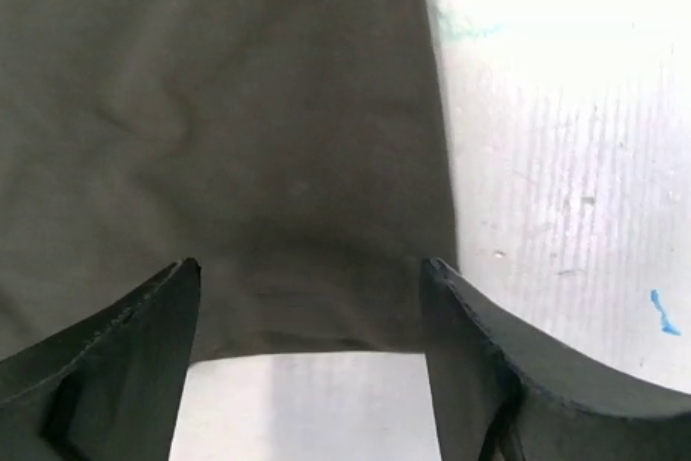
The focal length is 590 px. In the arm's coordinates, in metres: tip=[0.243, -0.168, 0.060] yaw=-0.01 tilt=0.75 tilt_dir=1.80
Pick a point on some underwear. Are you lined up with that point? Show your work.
Underwear: pixel (197, 77)
Where the gripper would land if it went straight down: (345, 231)
Gap right in the picture: about -0.048 m
Gap up in the picture: about 0.050 m
Picture right, in the arm's axes = (cos(yaw), sin(yaw)) = (cos(-0.01), sin(-0.01)) = (1.000, -0.010)
Picture up, in the arm's axes = (-sin(yaw), cos(yaw)) = (0.010, 1.000)
Move = gap right * picture right + gap up * picture up = -0.048 * (1.000, -0.010) + 0.050 * (0.010, 1.000) = (-0.048, 0.050) m
Target = tip + move = (0.243, -0.168) + (-0.048, 0.050) = (0.195, -0.118) m
Distance to move = sqrt((-0.048)^2 + 0.050^2) = 0.069 m
Lined up (within 0.02 m)? 0.069 >= 0.02, so no
